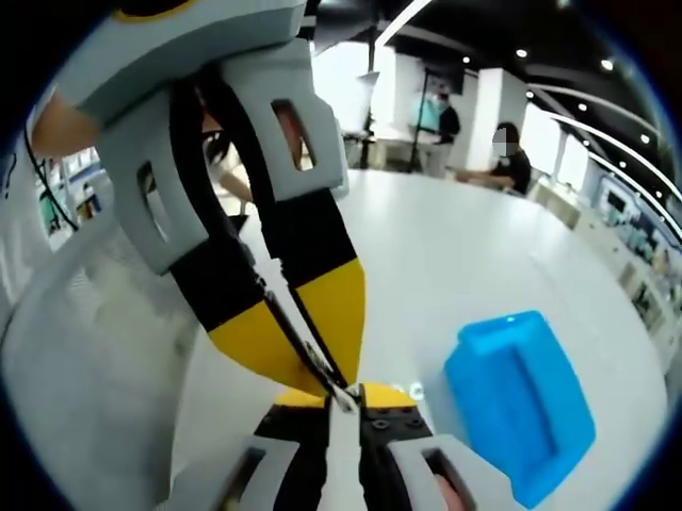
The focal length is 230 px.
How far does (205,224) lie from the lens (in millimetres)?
51

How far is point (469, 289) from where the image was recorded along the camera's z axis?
10.82 inches

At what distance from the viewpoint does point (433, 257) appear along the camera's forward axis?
1.070 ft

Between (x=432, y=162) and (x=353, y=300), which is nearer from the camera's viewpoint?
(x=353, y=300)

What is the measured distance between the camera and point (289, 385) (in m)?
0.068

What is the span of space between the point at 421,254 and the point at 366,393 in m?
0.274

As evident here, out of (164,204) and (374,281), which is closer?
(164,204)

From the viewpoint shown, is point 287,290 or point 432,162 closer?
point 287,290

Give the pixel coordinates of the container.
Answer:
(523, 409)

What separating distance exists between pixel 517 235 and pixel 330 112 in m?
0.567

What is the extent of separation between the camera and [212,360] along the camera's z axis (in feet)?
0.583

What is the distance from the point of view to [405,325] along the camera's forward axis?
227 millimetres

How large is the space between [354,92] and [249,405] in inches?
34.67

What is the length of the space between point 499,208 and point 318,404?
0.737m

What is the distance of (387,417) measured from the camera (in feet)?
0.228

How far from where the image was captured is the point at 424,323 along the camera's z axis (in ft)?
0.757

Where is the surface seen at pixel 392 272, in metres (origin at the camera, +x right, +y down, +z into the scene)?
(0.064, -0.001, 0.292)

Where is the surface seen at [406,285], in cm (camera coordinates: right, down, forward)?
(7.8, 1.6, 27.3)
